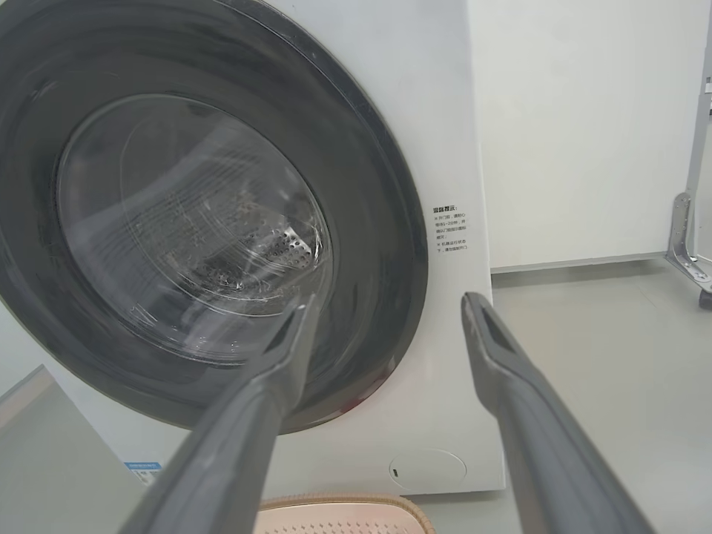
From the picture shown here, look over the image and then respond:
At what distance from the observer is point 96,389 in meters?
0.507

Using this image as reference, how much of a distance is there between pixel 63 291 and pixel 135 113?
0.776ft

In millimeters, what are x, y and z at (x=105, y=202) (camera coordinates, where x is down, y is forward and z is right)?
(-73, 457, -287)

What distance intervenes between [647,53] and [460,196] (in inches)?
30.93

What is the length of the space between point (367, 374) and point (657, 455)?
0.536 metres

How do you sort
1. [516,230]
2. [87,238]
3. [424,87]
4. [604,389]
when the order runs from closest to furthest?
[424,87] < [87,238] < [604,389] < [516,230]

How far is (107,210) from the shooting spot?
1.513ft

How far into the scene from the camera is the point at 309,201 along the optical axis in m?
0.399

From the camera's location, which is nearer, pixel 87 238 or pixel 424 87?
pixel 424 87

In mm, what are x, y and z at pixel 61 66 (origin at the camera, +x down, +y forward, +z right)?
(-179, 359, -263)

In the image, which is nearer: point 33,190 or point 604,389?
point 33,190

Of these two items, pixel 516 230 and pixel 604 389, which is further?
pixel 516 230

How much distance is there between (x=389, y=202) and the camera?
13.67 inches

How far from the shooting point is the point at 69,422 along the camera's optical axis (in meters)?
1.052

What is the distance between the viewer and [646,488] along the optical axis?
48.3cm

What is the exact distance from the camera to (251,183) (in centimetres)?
42.3

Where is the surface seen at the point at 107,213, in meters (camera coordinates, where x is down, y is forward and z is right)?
(-0.061, 0.463, -0.289)

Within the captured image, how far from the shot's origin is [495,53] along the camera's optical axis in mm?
862

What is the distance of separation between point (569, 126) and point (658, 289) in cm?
53.3

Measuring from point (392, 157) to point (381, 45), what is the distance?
9.2 centimetres

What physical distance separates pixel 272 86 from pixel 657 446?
2.554ft

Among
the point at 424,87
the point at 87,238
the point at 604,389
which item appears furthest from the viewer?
the point at 604,389

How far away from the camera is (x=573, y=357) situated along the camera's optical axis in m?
0.786
